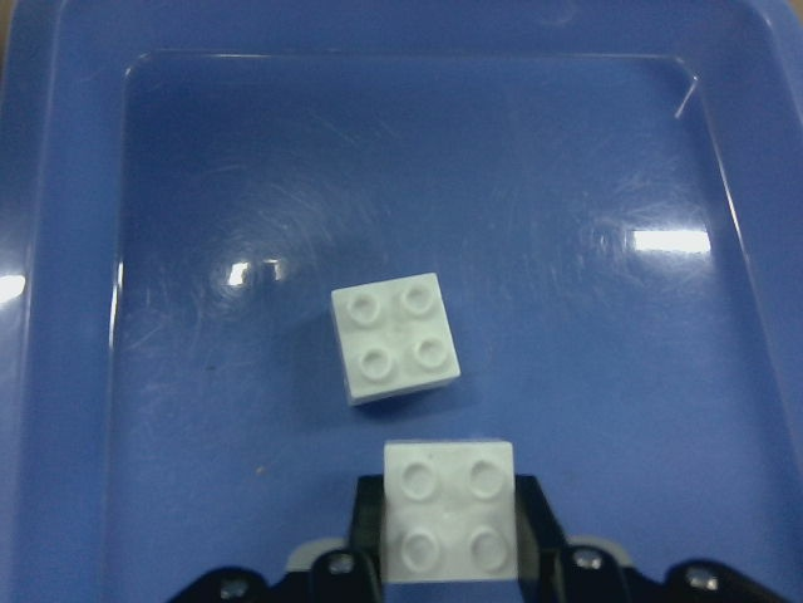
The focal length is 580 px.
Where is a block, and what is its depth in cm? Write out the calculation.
Location: (392, 323)
Endpoints: (383, 281), (406, 392)
Span in pixels = sqrt((406 - 383)^2 + (392 - 281)^2) = 113 px
Actual span: about 3.3 cm
Depth = focal length * actual span / span in pixels = 580 * 3.3 / 113 = 16.9 cm
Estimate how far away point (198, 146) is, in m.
0.199
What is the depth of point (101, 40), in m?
0.193
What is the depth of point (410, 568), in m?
0.134
